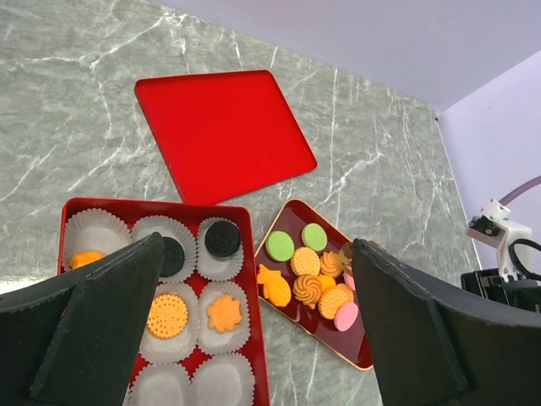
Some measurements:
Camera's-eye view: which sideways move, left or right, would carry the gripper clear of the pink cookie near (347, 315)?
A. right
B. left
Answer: B. left
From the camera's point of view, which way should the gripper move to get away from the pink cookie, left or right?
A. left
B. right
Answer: A. left
